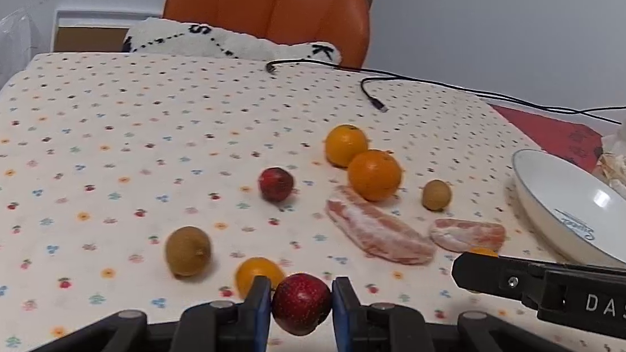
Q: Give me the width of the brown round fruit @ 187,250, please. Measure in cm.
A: 2.5 centimetres
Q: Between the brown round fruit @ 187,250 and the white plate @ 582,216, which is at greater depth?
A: The white plate
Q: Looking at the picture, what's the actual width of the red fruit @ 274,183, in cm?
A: 2.4 centimetres
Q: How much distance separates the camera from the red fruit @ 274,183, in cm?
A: 29.5 centimetres
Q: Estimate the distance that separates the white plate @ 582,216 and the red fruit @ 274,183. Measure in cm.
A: 36.6 centimetres
